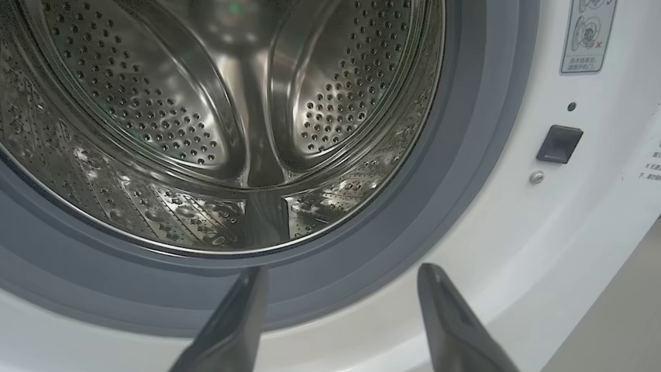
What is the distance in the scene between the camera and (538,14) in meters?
0.20

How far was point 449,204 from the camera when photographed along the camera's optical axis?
0.25 m

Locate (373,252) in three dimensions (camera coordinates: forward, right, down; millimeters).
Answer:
(277, 32, 50)

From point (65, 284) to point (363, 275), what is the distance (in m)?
0.20

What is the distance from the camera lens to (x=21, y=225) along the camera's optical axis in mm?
235

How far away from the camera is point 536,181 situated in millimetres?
236

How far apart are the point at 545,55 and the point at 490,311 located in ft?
0.56

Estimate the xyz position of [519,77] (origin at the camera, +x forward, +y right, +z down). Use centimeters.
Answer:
(21.4, 10.5, -5.9)

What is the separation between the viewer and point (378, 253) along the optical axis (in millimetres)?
273

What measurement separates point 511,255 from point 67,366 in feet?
1.07

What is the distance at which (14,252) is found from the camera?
8.66 inches

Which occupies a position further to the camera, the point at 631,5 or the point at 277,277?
the point at 277,277

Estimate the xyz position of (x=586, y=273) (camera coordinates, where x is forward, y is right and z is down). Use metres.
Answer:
(0.240, 0.172, 0.058)

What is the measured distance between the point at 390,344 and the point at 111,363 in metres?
0.20

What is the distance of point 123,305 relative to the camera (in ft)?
0.82

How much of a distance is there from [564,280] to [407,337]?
117mm

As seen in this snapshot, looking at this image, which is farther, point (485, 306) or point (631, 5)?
point (485, 306)

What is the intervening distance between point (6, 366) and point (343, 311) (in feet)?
0.80

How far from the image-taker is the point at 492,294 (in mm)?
260

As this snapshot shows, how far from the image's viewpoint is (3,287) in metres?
0.22
